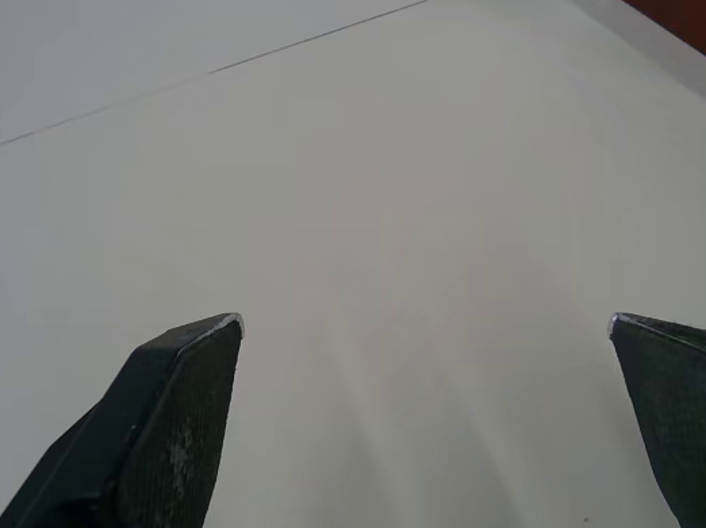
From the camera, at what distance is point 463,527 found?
12.8 centimetres

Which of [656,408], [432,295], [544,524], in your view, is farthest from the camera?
[432,295]

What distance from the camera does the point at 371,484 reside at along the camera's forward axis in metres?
0.139

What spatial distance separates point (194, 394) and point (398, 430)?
85 mm

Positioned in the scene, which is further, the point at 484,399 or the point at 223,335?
the point at 484,399

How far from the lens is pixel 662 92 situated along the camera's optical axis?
21.7 centimetres

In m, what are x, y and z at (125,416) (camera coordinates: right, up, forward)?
(-0.026, -0.018, 0.062)

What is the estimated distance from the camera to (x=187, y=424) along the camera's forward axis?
0.237ft

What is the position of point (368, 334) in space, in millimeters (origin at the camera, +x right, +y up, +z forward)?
(5, -22, 168)

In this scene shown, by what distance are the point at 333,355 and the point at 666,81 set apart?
183 millimetres

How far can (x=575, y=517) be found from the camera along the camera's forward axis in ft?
0.399

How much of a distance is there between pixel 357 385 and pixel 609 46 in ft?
0.658

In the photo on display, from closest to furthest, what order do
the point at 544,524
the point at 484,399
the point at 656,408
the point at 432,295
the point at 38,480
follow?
1. the point at 38,480
2. the point at 656,408
3. the point at 544,524
4. the point at 484,399
5. the point at 432,295

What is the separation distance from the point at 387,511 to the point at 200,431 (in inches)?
2.95

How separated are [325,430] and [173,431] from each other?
0.286 ft

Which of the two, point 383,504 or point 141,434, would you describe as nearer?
point 141,434

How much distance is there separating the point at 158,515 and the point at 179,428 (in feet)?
0.035

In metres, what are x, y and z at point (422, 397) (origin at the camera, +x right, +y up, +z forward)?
(0.020, -0.038, 0.152)

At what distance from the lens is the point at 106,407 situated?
2.51 inches

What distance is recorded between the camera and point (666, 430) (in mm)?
78

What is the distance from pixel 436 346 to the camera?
0.529 ft

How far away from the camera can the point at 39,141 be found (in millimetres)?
283
